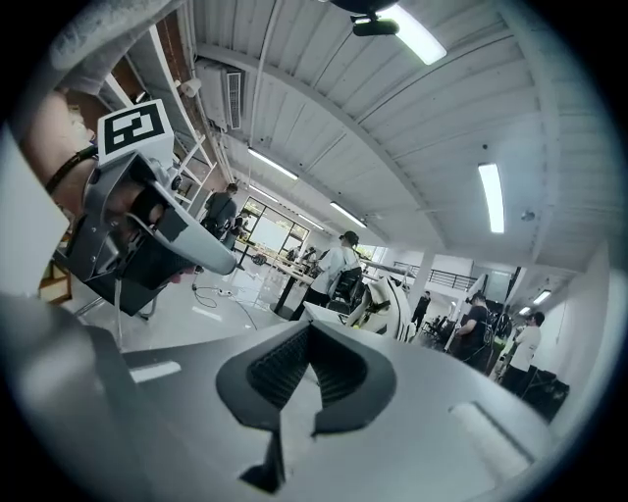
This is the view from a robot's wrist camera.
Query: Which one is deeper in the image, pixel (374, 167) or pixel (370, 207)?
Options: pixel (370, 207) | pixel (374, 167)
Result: pixel (370, 207)
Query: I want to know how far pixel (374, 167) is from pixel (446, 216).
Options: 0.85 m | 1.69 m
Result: 1.69 m
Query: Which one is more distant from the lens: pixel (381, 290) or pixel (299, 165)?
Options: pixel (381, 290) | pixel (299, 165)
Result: pixel (299, 165)
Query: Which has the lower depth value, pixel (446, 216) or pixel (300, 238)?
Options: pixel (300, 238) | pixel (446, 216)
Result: pixel (446, 216)
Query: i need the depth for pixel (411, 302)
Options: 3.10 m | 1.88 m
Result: 3.10 m
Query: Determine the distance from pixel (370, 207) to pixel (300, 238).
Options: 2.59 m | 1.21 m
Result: 2.59 m
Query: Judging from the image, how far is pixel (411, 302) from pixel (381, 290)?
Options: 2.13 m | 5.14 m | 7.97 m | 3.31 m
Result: 3.31 m
